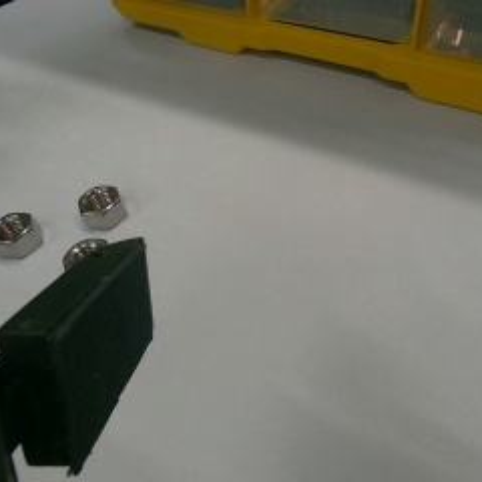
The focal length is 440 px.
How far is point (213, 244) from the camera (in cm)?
20.7
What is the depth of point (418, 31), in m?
0.26
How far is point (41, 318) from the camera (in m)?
0.06
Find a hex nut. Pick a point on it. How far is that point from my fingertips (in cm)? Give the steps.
Where the fingertips would meet: pixel (323, 265), depth ≈ 11.2 cm
Hex nut: pixel (15, 235), depth ≈ 20.3 cm
Forward = object depth - fingertip depth = 20.3 - 11.2 = 9.1 cm
Right of the fingertips ≈ -13.7 cm
Down from the fingertips ≈ -0.9 cm
Total distance = sqrt(forward^2 + right^2 + down^2) = sqrt(9.1^2 + (-13.7)^2 + (-0.9)^2) = 16.5 cm
